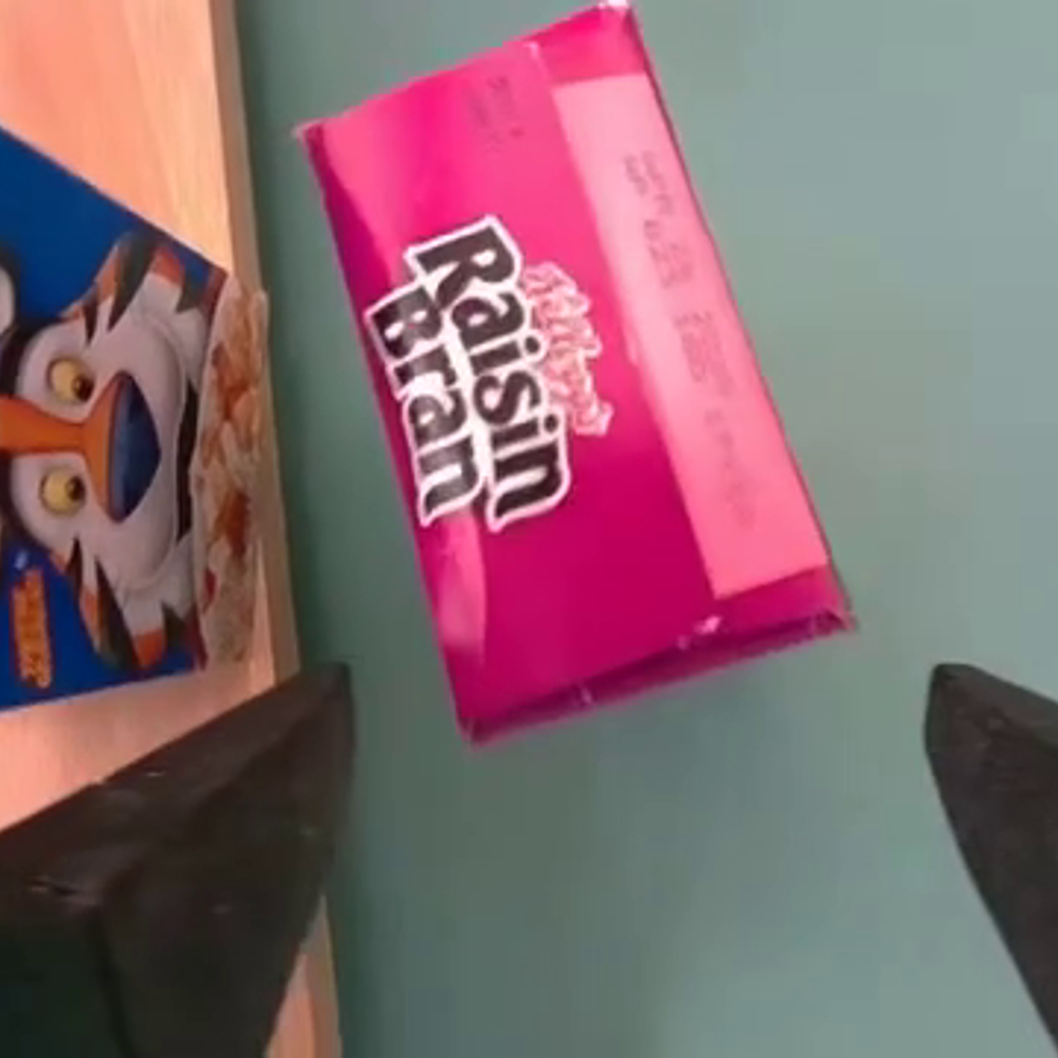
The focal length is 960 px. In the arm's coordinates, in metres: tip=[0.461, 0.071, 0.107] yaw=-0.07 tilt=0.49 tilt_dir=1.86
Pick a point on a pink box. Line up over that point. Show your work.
Pink box: pixel (624, 553)
Spot straight below the gripper: (645, 703)
Error right in the picture ≈ -0.001 m
Error up in the picture ≈ 0.016 m
Picture right, in the arm's axes = (cos(yaw), sin(yaw)) = (cos(-0.07), sin(-0.07)) = (0.998, -0.070)
Picture up, in the arm's axes = (-sin(yaw), cos(yaw)) = (0.070, 0.998)
Move = error right · picture right + error up · picture up = -0.001 · (0.998, -0.070) + 0.016 · (0.070, 0.998) = (0.000, 0.016) m
Target = tip + move = (0.461, 0.071) + (0.000, 0.016) = (0.461, 0.087) m
Length of the move = √(0.000² + 0.016²) = 0.016 m
Lined up to begin with (within 0.02 m)? 0.016 < 0.02, so yes
